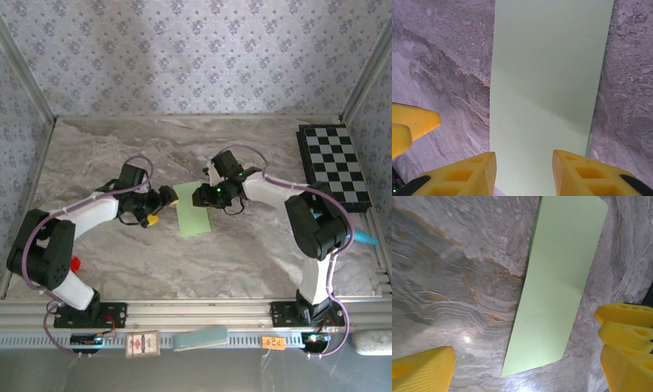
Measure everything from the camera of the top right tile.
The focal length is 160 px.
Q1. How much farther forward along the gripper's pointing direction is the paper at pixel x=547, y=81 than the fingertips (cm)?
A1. 5.1

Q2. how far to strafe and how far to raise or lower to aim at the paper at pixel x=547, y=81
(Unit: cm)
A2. right: 1.8; up: 2.9

